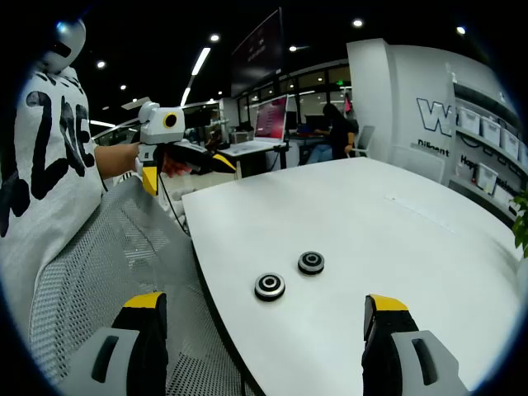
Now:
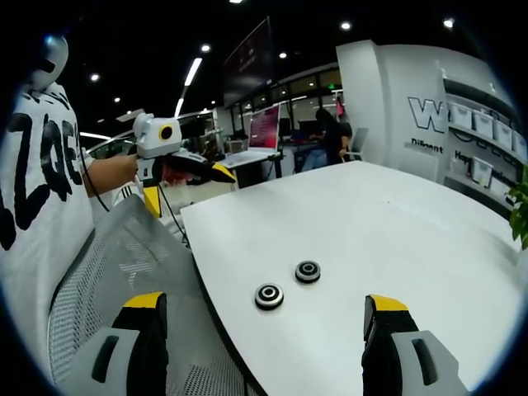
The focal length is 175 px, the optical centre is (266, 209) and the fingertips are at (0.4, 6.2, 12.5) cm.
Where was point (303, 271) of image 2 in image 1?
[306, 262]
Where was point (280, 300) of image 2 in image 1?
[281, 291]
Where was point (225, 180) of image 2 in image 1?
[227, 170]
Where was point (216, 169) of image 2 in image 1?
[217, 159]
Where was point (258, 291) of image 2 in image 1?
[259, 281]
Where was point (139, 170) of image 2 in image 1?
[140, 153]
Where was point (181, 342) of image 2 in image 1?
[177, 333]
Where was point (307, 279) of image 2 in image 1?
[310, 270]
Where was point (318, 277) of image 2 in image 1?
[322, 269]
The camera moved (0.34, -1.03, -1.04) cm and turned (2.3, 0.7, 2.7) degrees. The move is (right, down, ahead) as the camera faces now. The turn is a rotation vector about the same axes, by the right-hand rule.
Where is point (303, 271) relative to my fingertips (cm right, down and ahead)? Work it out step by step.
Same point in image 1: (306, 262)
Lens distortion: small
Corrected for the turn = (306, 262) rotated by (-2.3, -0.7, -2.7) degrees = (307, 268)
Parallax in x = 307 - 303 = 4 px, too small to triangulate
Estimated depth ≈ 27.2 cm
Right of the camera ≈ 6.1 cm
Down from the camera ≈ 10.4 cm
From the fingertips = (right, down, depth) - fingertips = (6.1, 10.4, 27.2) - (0.4, 6.2, 12.5) = (5.7, 4.2, 14.7) cm
Between the fingers? no
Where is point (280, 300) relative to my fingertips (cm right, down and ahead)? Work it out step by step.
Same point in image 1: (281, 291)
Lens distortion: small
Corrected for the turn = (281, 291) rotated by (-2.3, -0.7, -2.7) degrees = (283, 299)
Parallax in x = 283 - 280 = 3 px, too small to triangulate
Estimated depth ≈ 23.0 cm
Right of the camera ≈ 2.1 cm
Down from the camera ≈ 13.3 cm
From the fingertips = (right, down, depth) - fingertips = (2.1, 13.3, 23.0) - (0.4, 6.2, 12.5) = (1.7, 7.1, 10.5) cm
Between the fingers? no
